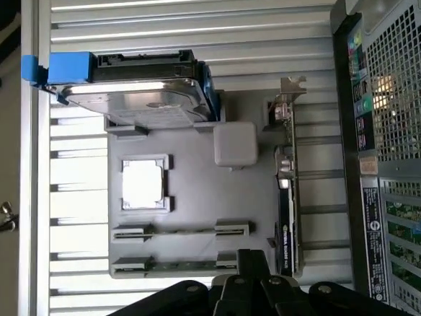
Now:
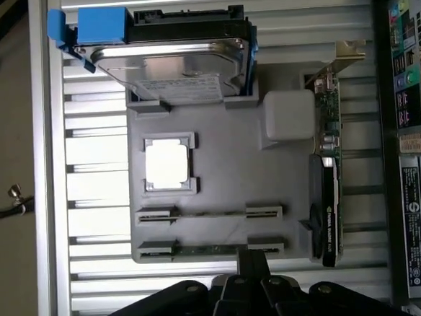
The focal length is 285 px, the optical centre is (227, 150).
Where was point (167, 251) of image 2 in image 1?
[140, 267]
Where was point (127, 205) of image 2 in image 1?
[106, 223]
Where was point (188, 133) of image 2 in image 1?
[163, 155]
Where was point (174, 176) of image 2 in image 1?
[149, 195]
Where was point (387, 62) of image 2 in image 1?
[347, 89]
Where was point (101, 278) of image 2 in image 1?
[79, 293]
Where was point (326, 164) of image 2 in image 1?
[282, 186]
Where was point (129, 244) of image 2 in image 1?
[107, 260]
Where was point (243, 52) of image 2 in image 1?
[195, 88]
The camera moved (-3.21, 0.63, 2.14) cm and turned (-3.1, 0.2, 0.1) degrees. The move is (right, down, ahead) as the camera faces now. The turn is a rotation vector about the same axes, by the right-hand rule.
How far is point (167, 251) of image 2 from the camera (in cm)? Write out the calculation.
Match in image 1: (140, 267)
Lens distortion: small
Corrected for the turn = (140, 267) rotated by (3.1, -0.2, -0.1) degrees = (141, 250)
Shift in x = 141 - 167 = -26 px
Pixels from centre = 141 - 227 = -86 px
Depth = (focal length * move right - pixels from centre * move ahead) / shift = (285 * (-3.21) - (-86) * 2.14) / (-26) = (-914.85 - (-184.04)) / (-26) = -730.81 / (-26) = 28.1 cm
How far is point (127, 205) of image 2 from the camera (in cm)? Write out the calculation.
Match in image 1: (106, 223)
Lens distortion: small
Corrected for the turn = (106, 223) rotated by (3.1, -0.2, -0.1) degrees = (106, 207)
Shift in x = 106 - 127 = -21 px
Pixels from centre = 106 - 227 = -121 px
Depth = (focal length * move right - pixels from centre * move ahead) / shift = (285 * (-3.21) - (-121) * 2.14) / (-21) = (-914.85 - (-258.94)) / (-21) = -655.91 / (-21) = 31.2 cm
